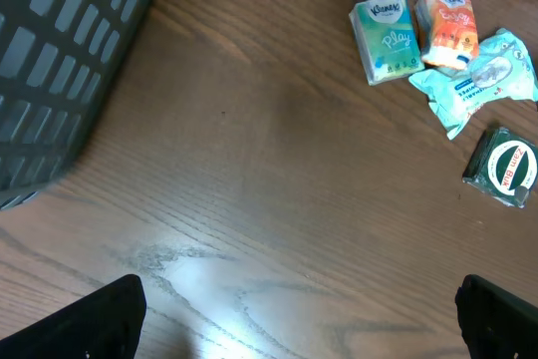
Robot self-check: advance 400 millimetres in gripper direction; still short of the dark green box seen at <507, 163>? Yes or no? no
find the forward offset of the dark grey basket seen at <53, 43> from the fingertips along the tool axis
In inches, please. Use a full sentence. Projected onto the approach axis, the distance from the fingertips to the dark grey basket seen at <53, 43> comes to 5.0 inches.
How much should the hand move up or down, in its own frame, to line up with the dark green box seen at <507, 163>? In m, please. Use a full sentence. The TCP, moving up or down in the tool frame to center on the dark green box seen at <507, 163>, needs to go 0.055 metres down.
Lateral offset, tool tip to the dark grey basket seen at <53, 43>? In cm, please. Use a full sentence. The arm's lateral step to align the jaws with the dark grey basket seen at <53, 43> is 14.0 centimetres to the left.
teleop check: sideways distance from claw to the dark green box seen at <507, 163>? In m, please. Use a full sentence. The TCP must translate sideways to align with the dark green box seen at <507, 163>, by 0.212 metres to the right.
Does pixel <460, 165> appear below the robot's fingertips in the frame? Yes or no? No.
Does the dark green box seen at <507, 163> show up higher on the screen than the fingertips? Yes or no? Yes.
